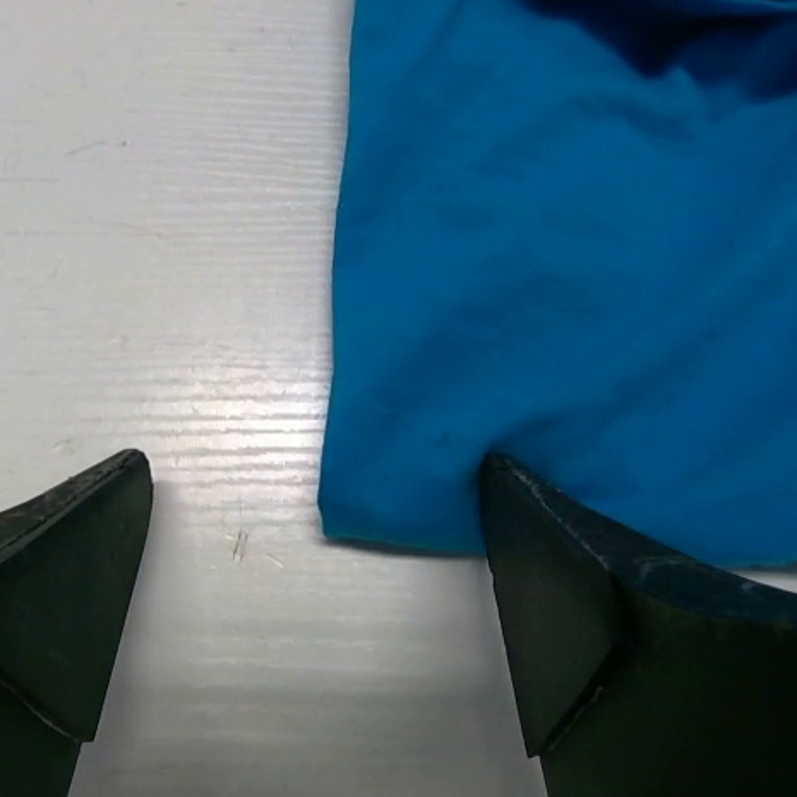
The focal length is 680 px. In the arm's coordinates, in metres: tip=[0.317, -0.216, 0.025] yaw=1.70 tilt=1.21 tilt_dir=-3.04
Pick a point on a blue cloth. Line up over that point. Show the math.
Blue cloth: pixel (617, 232)
Going straight down, the gripper lands at: (312, 467)
Offset right in the picture ≈ 0.072 m
Offset up in the picture ≈ 0.056 m
Picture right, in the arm's axes = (cos(yaw), sin(yaw)) = (cos(1.70), sin(1.70)) = (-0.129, 0.992)
Picture up, in the arm's axes = (-sin(yaw), cos(yaw)) = (-0.992, -0.129)
Move = offset right × picture right + offset up × picture up = 0.072 × (-0.129, 0.992) + 0.056 × (-0.992, -0.129) = (-0.065, 0.064) m
New position = tip + move = (0.317, -0.216) + (-0.065, 0.064) = (0.252, -0.152) m
Distance to move = √((-0.065)² + 0.064²) = 0.091 m
Lined up before moving (within 0.02 m)? 0.091 ≥ 0.02, so no
